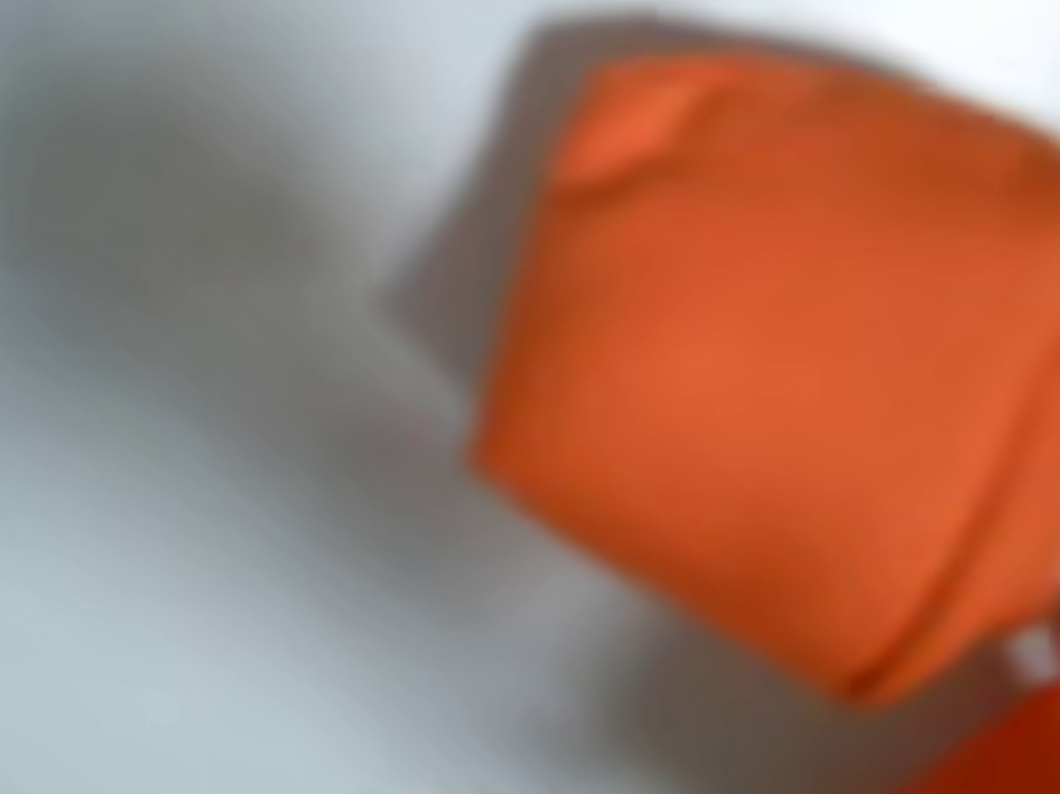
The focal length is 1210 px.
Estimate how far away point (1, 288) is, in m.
0.20
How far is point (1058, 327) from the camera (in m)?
0.12
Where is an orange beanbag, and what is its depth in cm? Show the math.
Location: (834, 358)
Opposite edges: (685, 606), (944, 98)
Apparent size = sqrt((944 - 685)**2 + (606 - 98)**2) = 570 px
Actual size ~ 6.6 cm
Depth = focal length * actual size / apparent size = 1210 * 6.6 / 570 = 14.0 cm
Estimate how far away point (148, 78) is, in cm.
18.7
